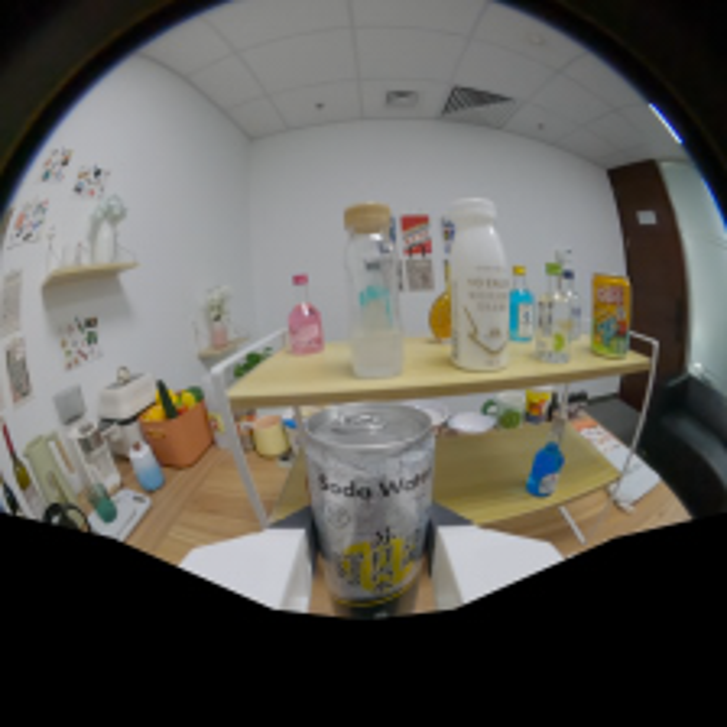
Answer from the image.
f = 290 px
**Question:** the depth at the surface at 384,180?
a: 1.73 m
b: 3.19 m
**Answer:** a

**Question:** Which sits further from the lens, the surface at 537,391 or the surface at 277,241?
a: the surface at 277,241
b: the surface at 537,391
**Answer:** a

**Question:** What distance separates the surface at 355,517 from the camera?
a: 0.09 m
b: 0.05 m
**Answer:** a

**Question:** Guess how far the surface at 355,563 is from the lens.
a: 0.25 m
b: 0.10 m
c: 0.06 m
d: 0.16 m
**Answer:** b

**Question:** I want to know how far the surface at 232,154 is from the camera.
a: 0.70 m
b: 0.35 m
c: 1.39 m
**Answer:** c

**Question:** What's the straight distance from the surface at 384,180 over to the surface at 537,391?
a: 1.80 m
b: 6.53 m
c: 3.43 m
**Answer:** a

